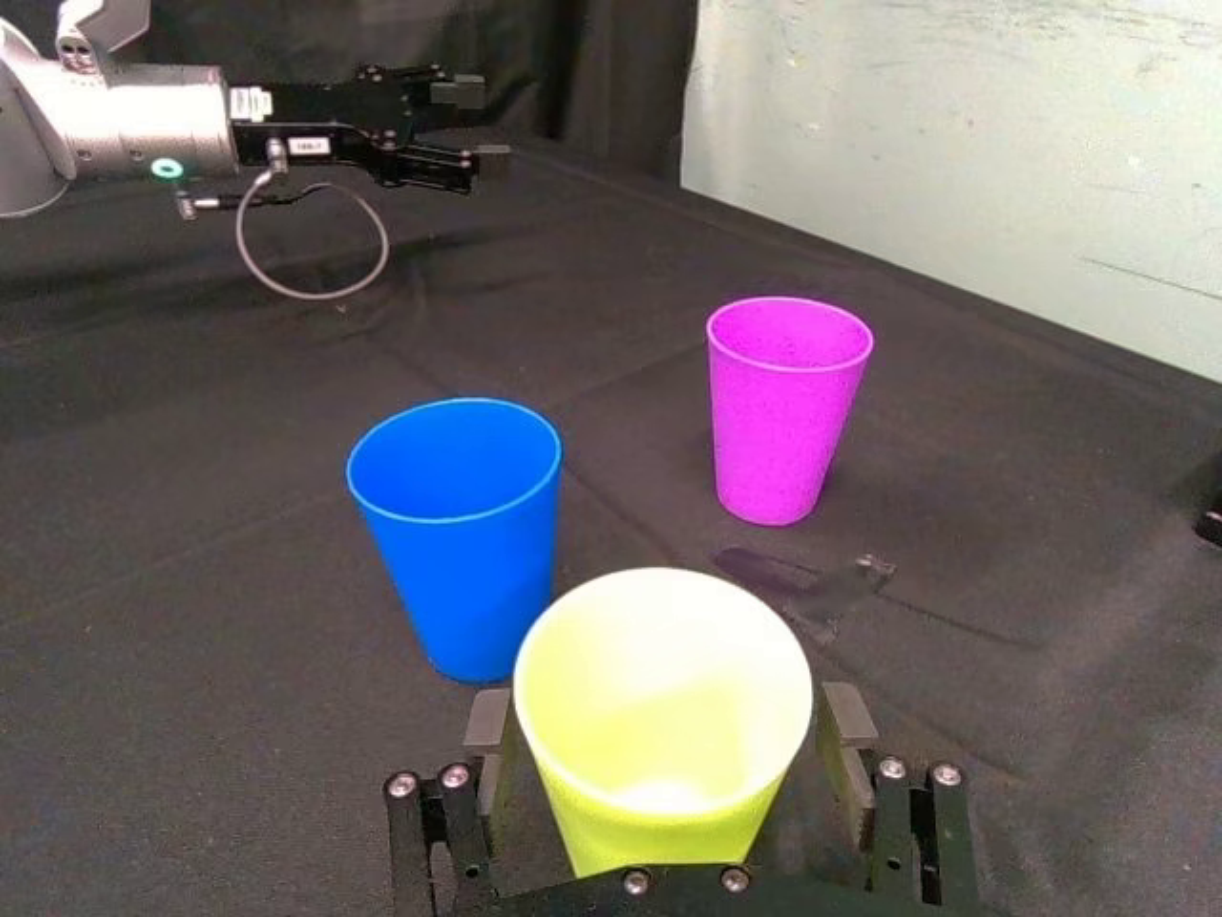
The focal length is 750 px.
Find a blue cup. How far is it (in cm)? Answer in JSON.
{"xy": [451, 478], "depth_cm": 26.3}
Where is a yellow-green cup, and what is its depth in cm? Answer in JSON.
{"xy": [663, 696], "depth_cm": 18.5}
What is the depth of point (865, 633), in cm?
27.5
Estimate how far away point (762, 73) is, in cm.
91.2
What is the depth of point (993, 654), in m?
0.267
